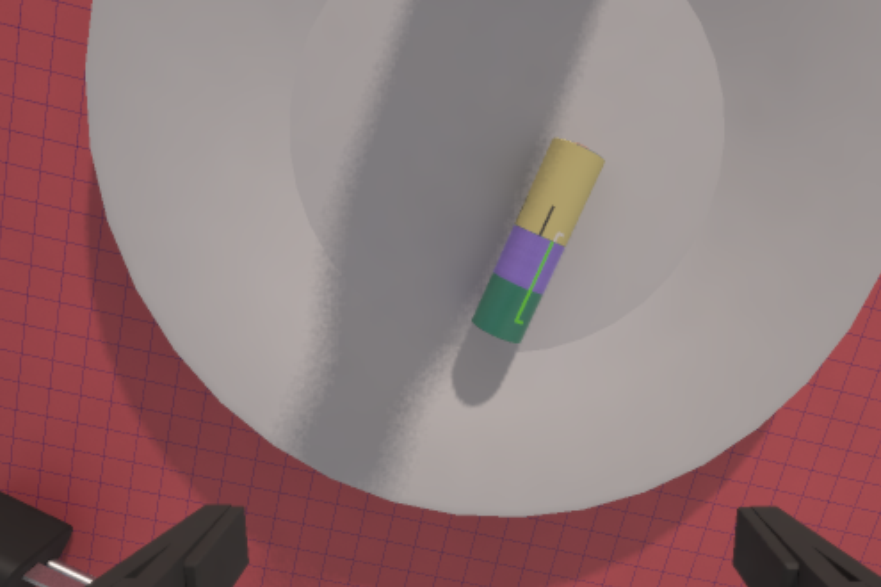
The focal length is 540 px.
gripper move to the plate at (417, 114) (L/R, U/D, F/B)	Left by 2.4 centimeters, up by 8.2 centimeters, forward by 10.4 centimeters
forward gap from the gripper tips along the gripper's axis to the point at (111, 132)	8.5 centimeters
the battery left or right of hand	Right
